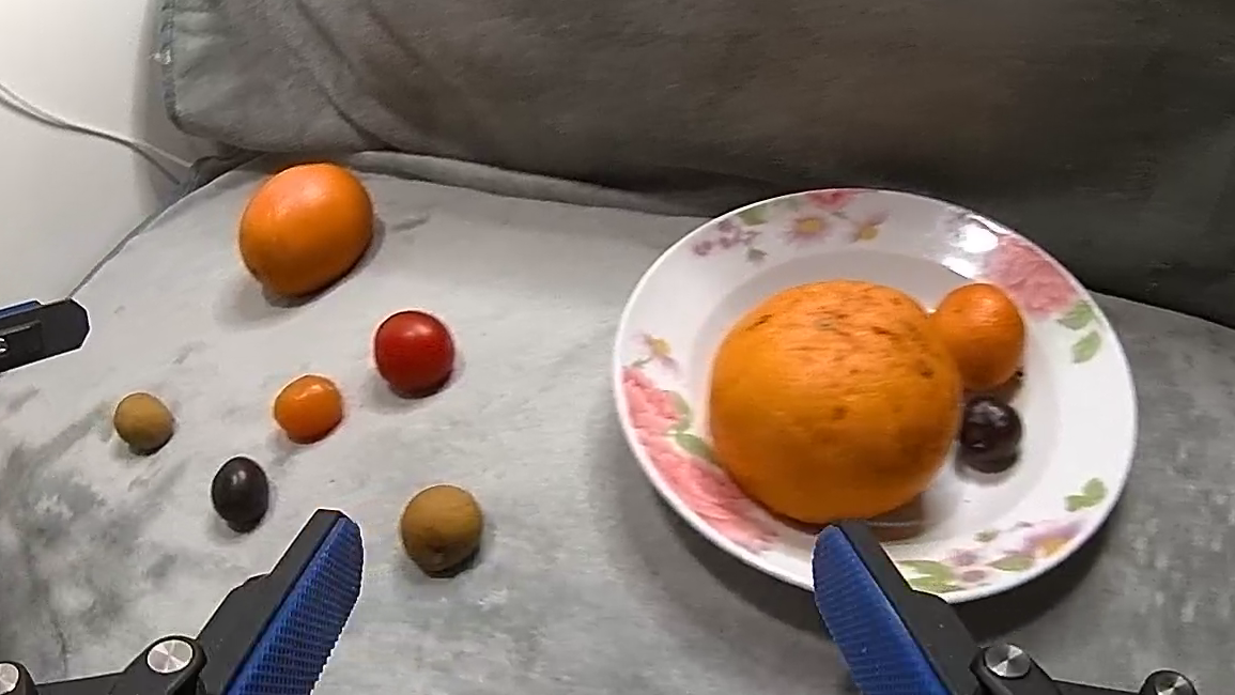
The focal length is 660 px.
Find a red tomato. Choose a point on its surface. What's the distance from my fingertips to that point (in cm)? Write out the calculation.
Where the fingertips would meet: pixel (588, 529), depth ≈ 12.9 cm
Red tomato: pixel (415, 350), depth ≈ 24.4 cm
Ahead = object depth - fingertip depth = 24.4 - 12.9 = 11.5 cm
Right of the fingertips ≈ -6.4 cm
Down from the fingertips ≈ -3.6 cm
Distance = sqrt(ahead^2 + right^2 + down^2) = sqrt(11.5^2 + (-6.4)^2 + (-3.6)^2) = 13.6 cm
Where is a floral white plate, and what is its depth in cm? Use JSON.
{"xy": [979, 533], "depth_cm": 15.5}
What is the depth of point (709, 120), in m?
0.271
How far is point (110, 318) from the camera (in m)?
0.342
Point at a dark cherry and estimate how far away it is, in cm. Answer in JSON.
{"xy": [991, 431], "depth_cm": 17.6}
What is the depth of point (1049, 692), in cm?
5.9
